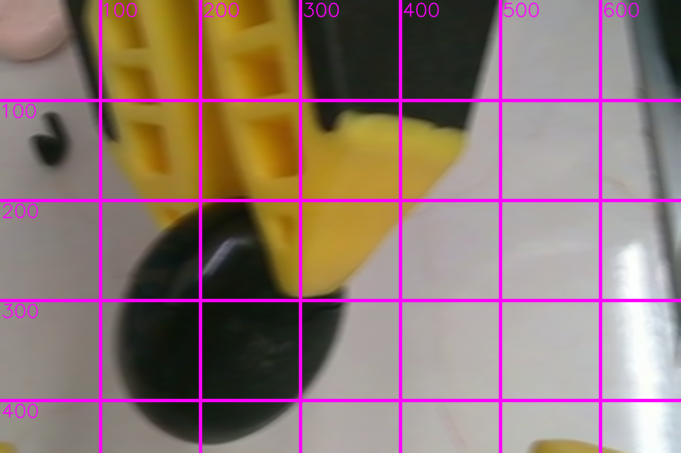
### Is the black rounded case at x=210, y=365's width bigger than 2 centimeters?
Yes.

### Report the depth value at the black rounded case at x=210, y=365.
11.9 centimeters.

